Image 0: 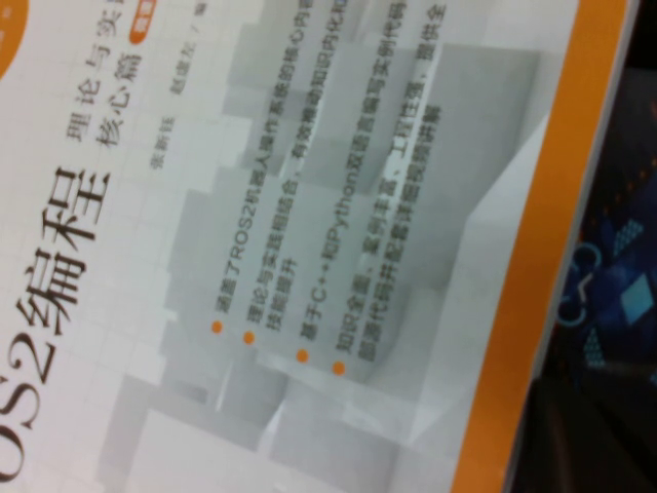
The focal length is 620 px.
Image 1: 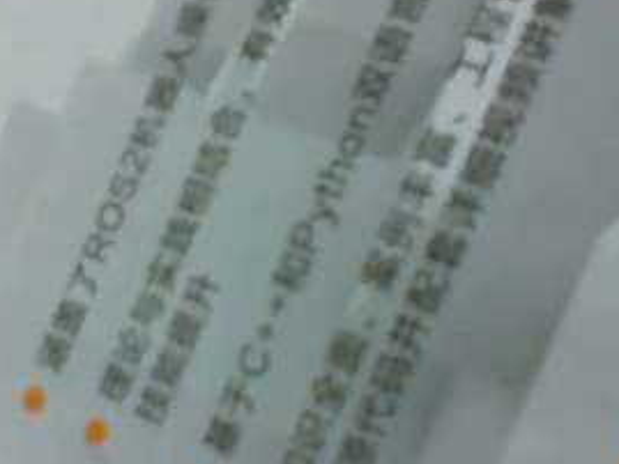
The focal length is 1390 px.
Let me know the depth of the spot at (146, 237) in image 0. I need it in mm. The spot at (146, 237) in image 0 has a depth from the camera of 150 millimetres.
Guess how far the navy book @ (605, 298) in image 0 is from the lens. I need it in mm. From the lens, the navy book @ (605, 298) in image 0 is about 124 millimetres away.
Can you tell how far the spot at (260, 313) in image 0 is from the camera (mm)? The depth of the spot at (260, 313) in image 0 is 136 millimetres.
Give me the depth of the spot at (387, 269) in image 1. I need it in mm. The camera is separated from the spot at (387, 269) in image 1 by 131 millimetres.
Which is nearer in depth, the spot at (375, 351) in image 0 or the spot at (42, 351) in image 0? Between the spot at (375, 351) in image 0 and the spot at (42, 351) in image 0, the one that comes first in depth is the spot at (375, 351) in image 0.
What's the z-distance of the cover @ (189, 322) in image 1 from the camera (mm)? Measured from the camera, the cover @ (189, 322) in image 1 is 137 millimetres away.
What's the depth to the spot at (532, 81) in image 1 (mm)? The camera is separated from the spot at (532, 81) in image 1 by 130 millimetres.
